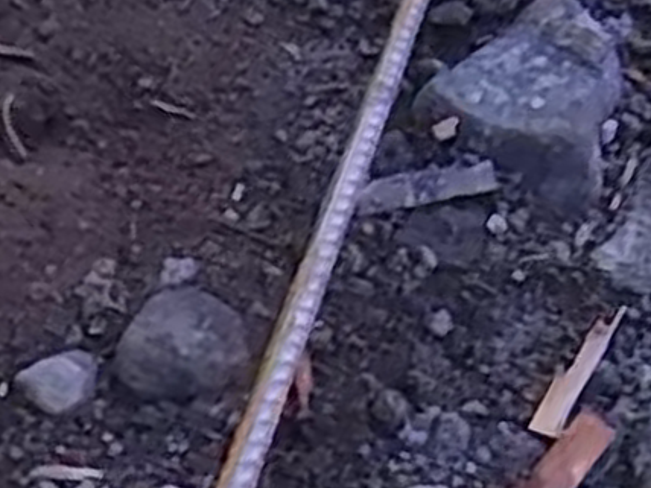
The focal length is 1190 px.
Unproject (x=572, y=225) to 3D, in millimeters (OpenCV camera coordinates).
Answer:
(92, -7, 437)

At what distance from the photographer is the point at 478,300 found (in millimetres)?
432

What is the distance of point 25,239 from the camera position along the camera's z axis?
1.502ft

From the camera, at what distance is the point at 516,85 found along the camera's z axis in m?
0.462

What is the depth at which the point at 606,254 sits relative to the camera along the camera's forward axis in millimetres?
429

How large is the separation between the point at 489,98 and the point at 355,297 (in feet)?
0.316

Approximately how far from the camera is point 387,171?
0.455 meters

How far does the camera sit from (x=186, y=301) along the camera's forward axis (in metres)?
0.438

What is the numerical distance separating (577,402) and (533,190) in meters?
0.083

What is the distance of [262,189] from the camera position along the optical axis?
46.2 cm

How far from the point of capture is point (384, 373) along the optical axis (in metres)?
0.426

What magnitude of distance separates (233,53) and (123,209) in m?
0.087

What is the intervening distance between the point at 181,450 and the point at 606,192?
18.1 cm

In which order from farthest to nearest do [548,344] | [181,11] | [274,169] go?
[181,11] > [274,169] > [548,344]

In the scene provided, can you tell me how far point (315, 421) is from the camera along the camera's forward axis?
1.372 ft

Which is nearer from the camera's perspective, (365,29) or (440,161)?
(440,161)

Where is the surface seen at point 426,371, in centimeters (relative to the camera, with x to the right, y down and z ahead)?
(3.6, 4.6, 42.5)

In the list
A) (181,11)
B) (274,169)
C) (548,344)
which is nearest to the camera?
(548,344)

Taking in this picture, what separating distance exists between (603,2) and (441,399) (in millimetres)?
184

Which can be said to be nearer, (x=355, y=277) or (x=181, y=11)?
(x=355, y=277)

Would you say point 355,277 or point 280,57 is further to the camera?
point 280,57

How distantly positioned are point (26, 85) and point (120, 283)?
11.0 centimetres

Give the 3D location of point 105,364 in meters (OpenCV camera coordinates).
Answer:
(-0.078, 0.043, 0.429)
